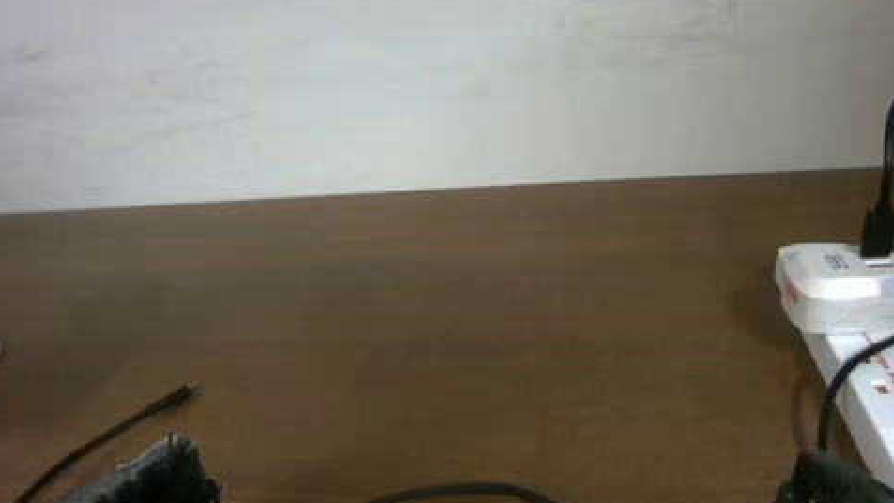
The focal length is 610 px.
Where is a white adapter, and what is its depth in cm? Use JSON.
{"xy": [849, 293], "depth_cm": 32.8}
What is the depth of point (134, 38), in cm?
59.5
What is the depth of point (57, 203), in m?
0.696
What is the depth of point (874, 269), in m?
0.333
